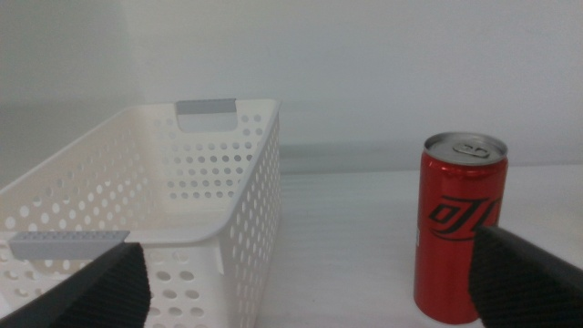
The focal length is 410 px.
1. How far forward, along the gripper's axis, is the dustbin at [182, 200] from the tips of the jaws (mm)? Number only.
362
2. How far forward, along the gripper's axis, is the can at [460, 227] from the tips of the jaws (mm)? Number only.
153
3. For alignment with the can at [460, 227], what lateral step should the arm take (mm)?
right 113
